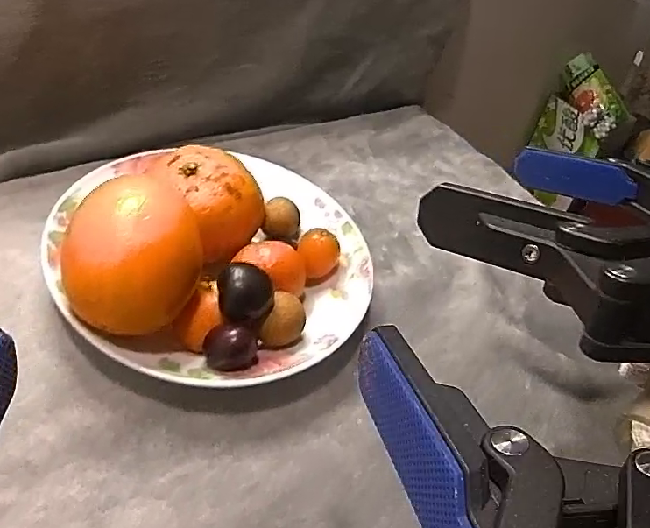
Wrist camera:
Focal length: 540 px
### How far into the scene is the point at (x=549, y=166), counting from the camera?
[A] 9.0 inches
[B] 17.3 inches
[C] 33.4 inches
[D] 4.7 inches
A

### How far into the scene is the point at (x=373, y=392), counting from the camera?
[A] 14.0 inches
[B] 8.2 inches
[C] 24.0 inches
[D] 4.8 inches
D

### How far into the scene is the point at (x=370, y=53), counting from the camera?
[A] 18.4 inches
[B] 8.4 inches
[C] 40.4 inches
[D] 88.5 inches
A

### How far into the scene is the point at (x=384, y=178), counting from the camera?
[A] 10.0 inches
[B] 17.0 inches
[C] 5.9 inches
B

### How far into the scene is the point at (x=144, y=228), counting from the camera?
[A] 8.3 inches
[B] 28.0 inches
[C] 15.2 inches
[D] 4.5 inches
A

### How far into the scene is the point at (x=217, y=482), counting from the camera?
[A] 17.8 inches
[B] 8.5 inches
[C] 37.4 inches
B

